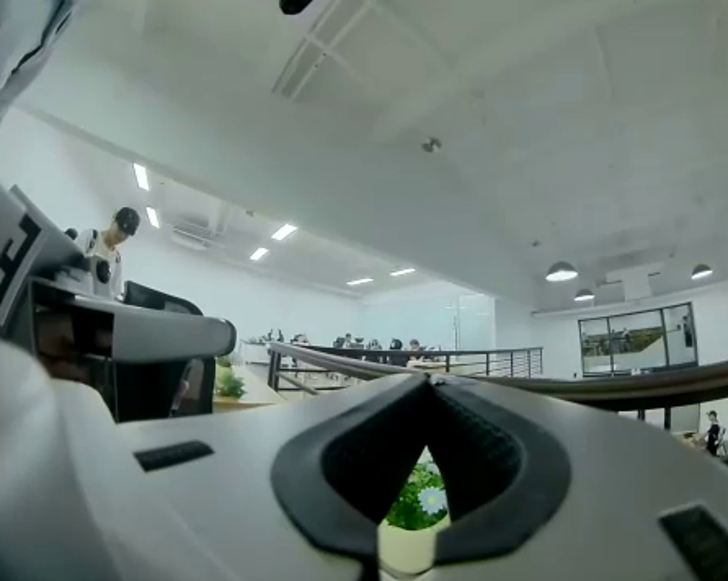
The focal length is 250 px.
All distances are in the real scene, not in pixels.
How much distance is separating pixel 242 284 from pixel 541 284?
834.8 cm

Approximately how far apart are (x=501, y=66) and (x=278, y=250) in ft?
20.406

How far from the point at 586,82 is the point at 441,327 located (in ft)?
17.579

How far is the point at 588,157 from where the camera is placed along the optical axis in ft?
7.169

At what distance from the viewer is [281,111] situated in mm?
2210

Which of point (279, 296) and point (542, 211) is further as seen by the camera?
point (279, 296)

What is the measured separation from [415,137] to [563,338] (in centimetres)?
650.4

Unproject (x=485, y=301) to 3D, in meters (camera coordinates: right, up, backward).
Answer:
(2.750, -0.308, -5.198)

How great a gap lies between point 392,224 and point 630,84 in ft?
11.086

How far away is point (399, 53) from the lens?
5.509 feet

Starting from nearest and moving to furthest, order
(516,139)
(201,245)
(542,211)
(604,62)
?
(604,62) → (516,139) → (542,211) → (201,245)

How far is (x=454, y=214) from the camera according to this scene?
3.753 metres

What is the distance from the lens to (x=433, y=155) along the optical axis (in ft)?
9.962

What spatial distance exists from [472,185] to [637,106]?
2.637m

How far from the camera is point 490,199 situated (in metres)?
3.692

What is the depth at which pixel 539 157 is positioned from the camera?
252.7cm

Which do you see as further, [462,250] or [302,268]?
[302,268]

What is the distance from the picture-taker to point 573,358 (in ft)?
16.932

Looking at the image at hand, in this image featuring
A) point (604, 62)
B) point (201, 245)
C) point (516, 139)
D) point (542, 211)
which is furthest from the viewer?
point (201, 245)

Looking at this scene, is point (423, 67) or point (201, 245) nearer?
point (423, 67)

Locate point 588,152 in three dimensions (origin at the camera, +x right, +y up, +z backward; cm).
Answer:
(300.3, 184.4, -211.4)

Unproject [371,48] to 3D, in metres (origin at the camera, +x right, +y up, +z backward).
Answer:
(-0.073, 2.233, -1.675)

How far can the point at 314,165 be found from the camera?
2.470 metres
